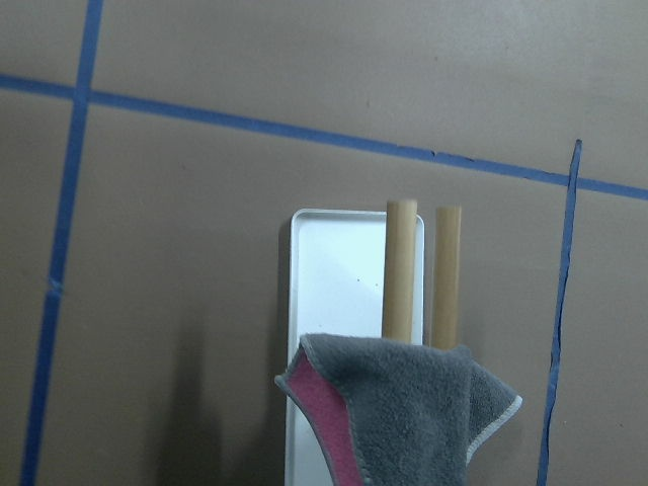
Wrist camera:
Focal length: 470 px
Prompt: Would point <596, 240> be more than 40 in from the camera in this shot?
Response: No

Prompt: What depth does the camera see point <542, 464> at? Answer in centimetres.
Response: Approximately 40.7 cm

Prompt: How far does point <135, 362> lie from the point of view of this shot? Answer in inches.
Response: Approximately 13.0 in

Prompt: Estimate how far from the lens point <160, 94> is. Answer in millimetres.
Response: Approximately 337 mm

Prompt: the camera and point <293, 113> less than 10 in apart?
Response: No

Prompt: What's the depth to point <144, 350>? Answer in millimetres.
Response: Approximately 333 mm

